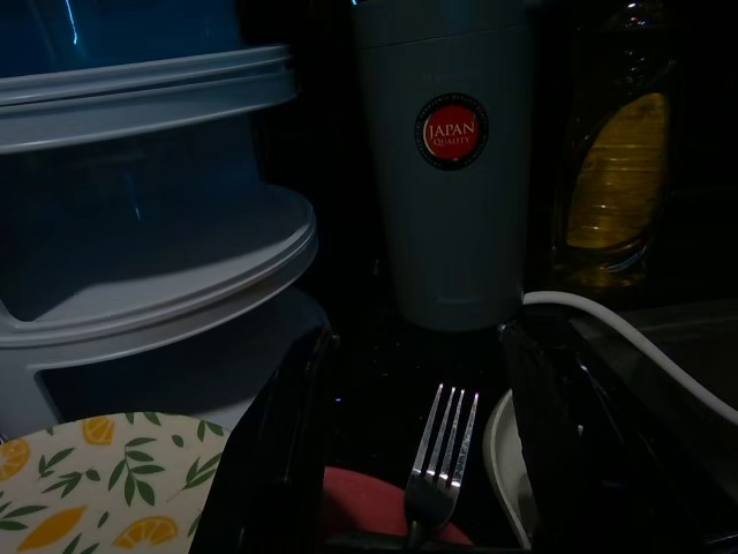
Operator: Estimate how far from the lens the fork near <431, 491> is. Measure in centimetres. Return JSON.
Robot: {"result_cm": 21.3}
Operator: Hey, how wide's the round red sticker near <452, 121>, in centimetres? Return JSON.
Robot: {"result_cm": 4.3}
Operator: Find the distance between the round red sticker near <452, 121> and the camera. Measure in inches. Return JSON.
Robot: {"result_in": 11.1}
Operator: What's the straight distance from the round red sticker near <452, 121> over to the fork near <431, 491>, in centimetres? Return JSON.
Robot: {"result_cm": 20.4}
